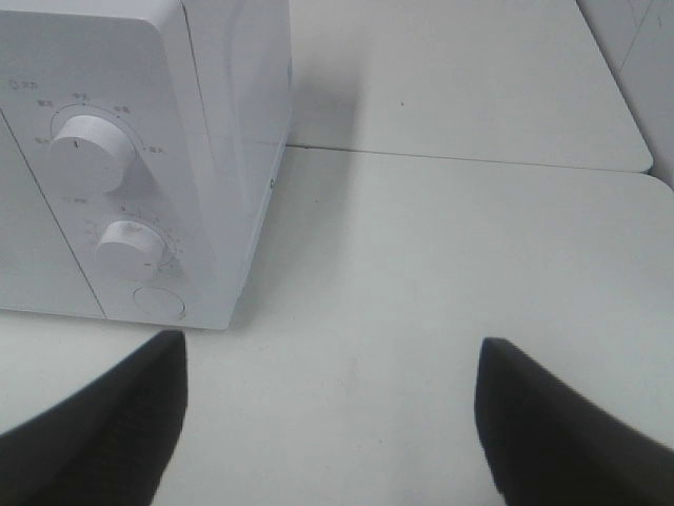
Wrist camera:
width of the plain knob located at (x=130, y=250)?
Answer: Approx. 35mm.
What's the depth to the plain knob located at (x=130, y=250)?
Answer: Approx. 302mm.
